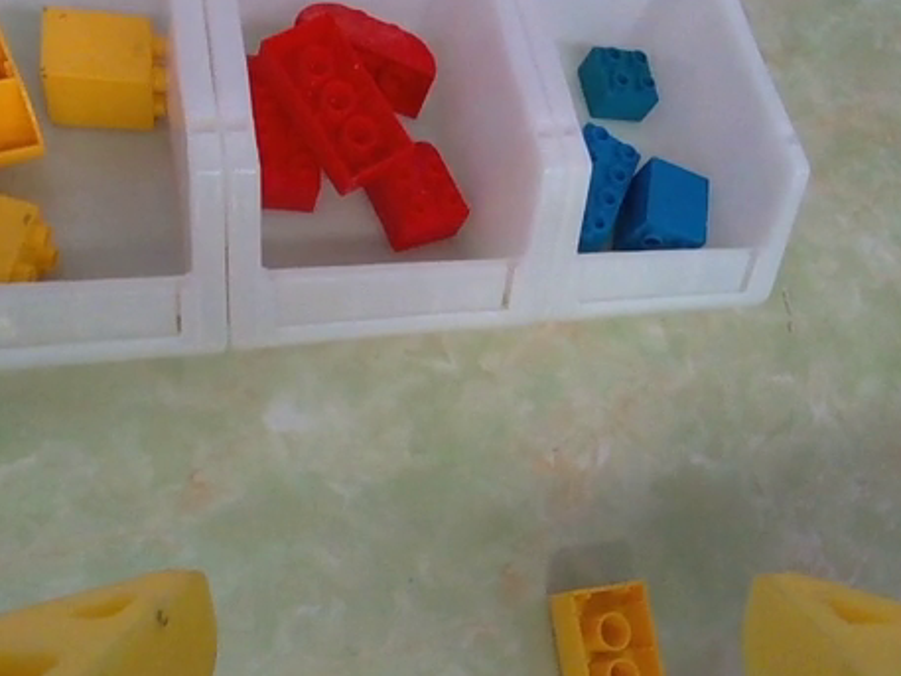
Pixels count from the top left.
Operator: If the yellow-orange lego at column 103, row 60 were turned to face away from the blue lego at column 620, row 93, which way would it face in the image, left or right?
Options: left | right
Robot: left
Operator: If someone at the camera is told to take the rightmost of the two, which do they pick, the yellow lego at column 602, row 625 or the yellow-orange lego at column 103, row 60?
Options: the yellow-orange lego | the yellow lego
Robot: the yellow lego
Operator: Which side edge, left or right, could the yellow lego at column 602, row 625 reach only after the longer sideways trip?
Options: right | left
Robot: left
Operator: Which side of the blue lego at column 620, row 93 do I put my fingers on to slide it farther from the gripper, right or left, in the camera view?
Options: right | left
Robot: left
